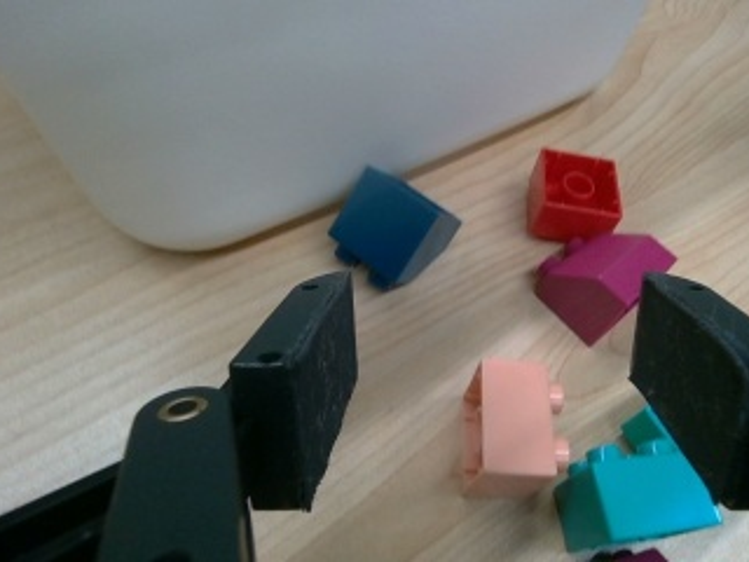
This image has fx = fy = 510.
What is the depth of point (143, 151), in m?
0.13
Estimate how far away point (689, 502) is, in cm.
12.9
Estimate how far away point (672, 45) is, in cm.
31.2
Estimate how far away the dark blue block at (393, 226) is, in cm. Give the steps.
Real span ≈ 2.9 cm
Endpoints: (368, 263), (416, 193)
Apparent span = √((416 − 368)² + (263 − 193)²) = 85 px
Distance = focal length × real span / apparent span = 510 × 2.9 / 85 = 17.4 cm
